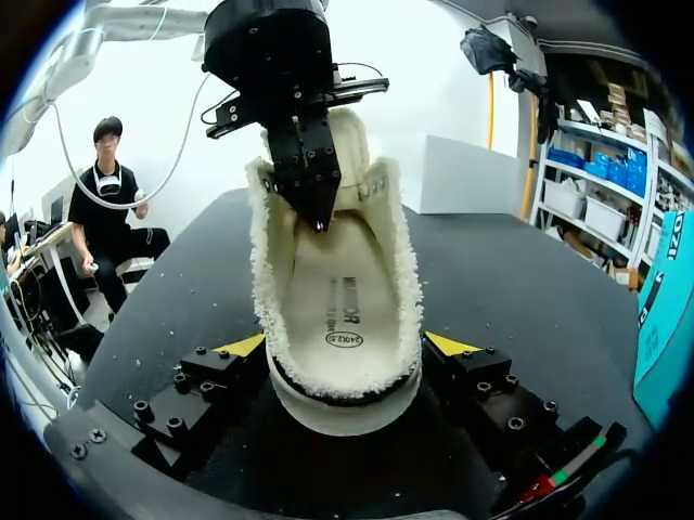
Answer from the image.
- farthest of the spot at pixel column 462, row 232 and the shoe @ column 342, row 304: The spot at pixel column 462, row 232.
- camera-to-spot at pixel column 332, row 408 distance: 7 centimeters.
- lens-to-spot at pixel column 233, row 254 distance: 24 centimeters.
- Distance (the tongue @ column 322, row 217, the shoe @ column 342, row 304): 6 centimeters.
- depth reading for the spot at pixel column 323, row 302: 13 centimeters.
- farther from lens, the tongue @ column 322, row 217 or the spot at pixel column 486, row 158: The spot at pixel column 486, row 158.
